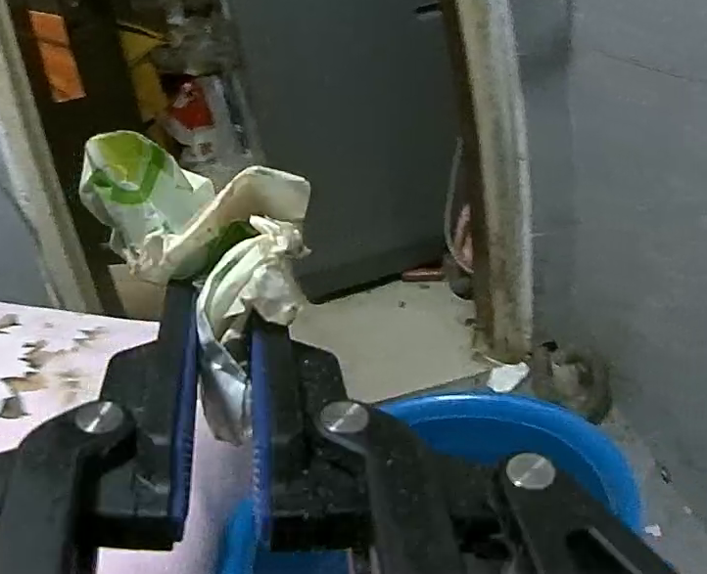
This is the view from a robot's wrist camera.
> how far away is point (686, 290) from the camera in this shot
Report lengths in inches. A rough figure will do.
~27 in.
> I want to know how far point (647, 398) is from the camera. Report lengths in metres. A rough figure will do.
~0.85 m.
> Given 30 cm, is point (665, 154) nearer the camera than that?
No.
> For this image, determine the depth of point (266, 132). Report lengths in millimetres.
~1178 mm.
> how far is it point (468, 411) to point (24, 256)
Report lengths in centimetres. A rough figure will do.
~71 cm.
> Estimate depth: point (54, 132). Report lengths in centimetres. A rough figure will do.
~84 cm.
